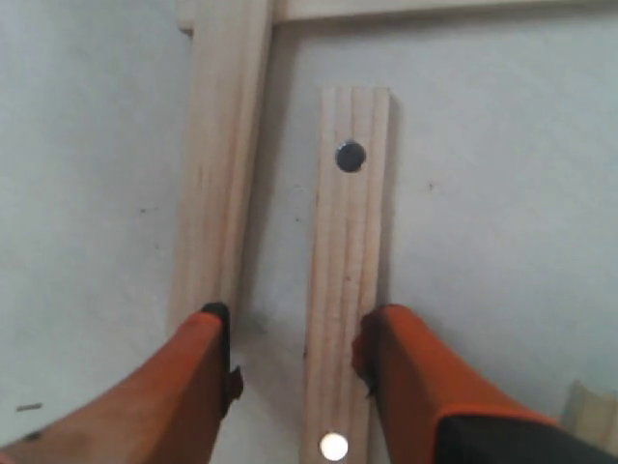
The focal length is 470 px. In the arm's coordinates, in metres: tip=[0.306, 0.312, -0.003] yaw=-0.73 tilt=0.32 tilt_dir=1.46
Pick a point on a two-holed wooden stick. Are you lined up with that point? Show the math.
Two-holed wooden stick: pixel (348, 242)
Spot straight below the gripper: (306, 336)
Error right in the picture ≈ 0.009 m
Error up in the picture ≈ 0.024 m
Picture right, in the arm's axes = (cos(yaw), sin(yaw)) = (cos(-0.73), sin(-0.73)) = (0.745, -0.667)
Picture up, in the arm's axes = (-sin(yaw), cos(yaw)) = (0.667, 0.745)
Move = error right · picture right + error up · picture up = 0.009 · (0.745, -0.667) + 0.024 · (0.667, 0.745) = (0.023, 0.012) m
Goal = tip + move = (0.306, 0.312) + (0.023, 0.012) = (0.329, 0.324) m
Length of the move = √(0.023² + 0.012²) = 0.026 m
Lined up (within 0.02 m)? 0.026 ≥ 0.02, so no
